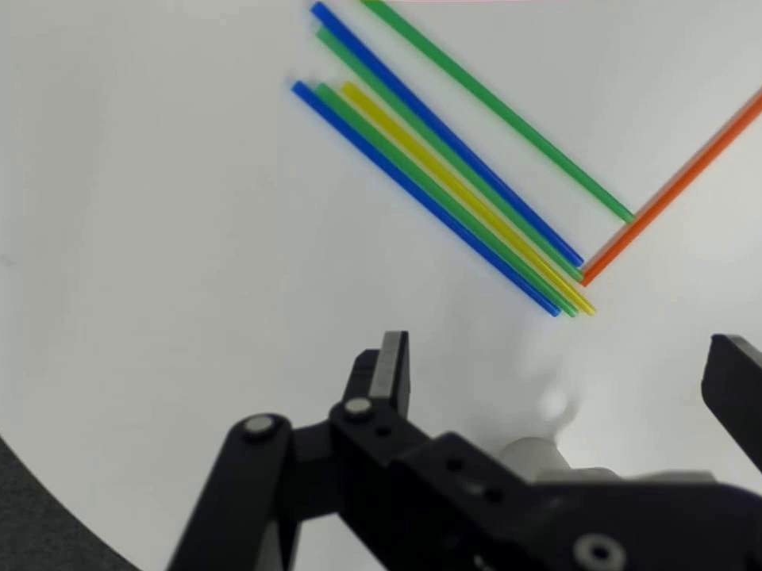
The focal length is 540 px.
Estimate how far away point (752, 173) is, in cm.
40.7
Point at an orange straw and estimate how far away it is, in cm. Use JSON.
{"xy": [650, 212], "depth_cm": 40.9}
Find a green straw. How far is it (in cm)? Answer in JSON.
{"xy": [325, 36], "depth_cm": 32.8}
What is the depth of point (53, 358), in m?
0.387
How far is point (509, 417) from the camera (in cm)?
47.4
